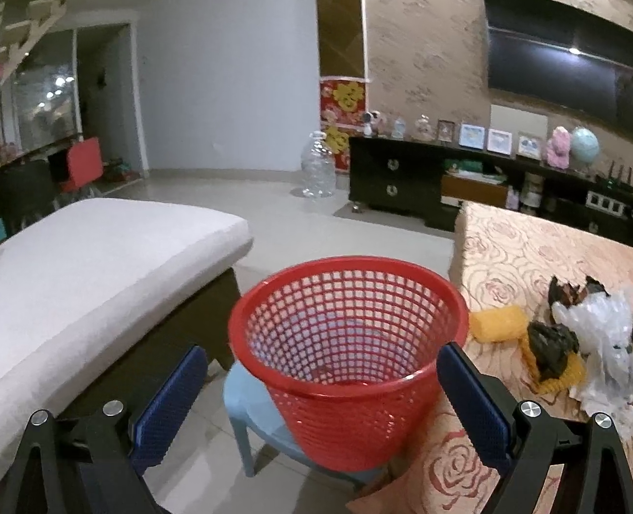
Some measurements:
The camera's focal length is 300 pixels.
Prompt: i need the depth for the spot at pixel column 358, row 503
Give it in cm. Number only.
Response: 18.8

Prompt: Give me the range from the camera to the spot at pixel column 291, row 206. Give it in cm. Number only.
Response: 173.5

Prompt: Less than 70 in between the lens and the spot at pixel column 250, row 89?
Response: no

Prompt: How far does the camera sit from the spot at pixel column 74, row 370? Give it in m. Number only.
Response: 0.274

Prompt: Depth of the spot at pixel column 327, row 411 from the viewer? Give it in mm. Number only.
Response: 194

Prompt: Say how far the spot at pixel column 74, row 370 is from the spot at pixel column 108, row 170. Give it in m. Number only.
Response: 3.365

